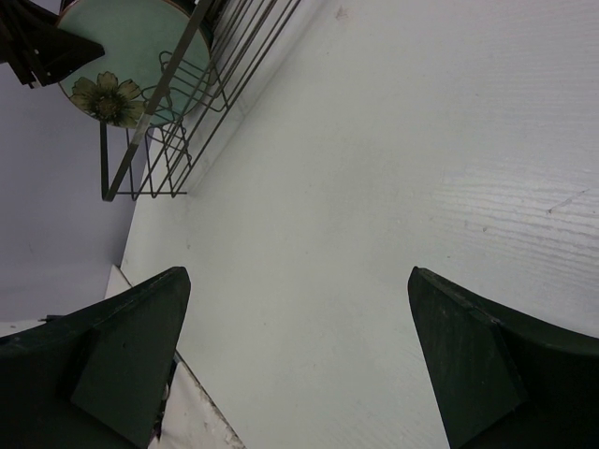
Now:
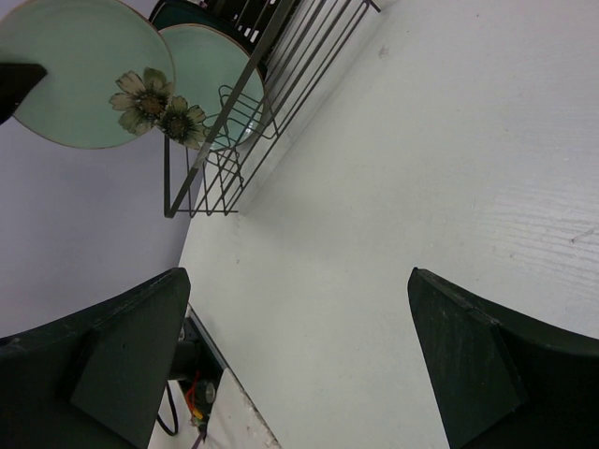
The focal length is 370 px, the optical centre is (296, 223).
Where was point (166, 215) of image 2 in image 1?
[104, 198]
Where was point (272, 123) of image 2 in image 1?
[221, 95]
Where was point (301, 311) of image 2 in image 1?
[259, 298]
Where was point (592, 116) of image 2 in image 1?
[569, 77]
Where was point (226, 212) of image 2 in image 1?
[173, 194]
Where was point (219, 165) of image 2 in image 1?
[164, 141]
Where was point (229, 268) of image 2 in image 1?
[179, 254]
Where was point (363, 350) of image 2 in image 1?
[327, 336]
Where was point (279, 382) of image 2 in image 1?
[237, 373]
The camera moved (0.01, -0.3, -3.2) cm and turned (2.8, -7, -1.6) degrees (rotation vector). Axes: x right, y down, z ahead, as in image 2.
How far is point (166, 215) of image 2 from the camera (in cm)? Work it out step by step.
In image 1: (104, 198)
Lens distortion: small
Corrected for the turn = (104, 198) rotated by (-2.8, 7, 1.6) degrees = (159, 213)
Shift in x = 159 - 166 = -7 px, too small to triangulate
Depth ~ 55.7 cm
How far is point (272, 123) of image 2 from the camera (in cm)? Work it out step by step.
In image 1: (221, 95)
Lens distortion: small
Corrected for the turn = (221, 95) rotated by (-2.8, 7, 1.6) degrees = (271, 115)
Shift in y = 115 - 123 = -8 px, too small to triangulate
Depth ~ 57.1 cm
